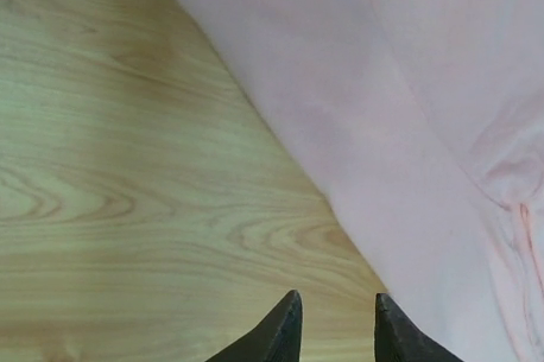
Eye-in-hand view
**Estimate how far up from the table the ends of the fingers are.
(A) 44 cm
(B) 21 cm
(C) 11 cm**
C

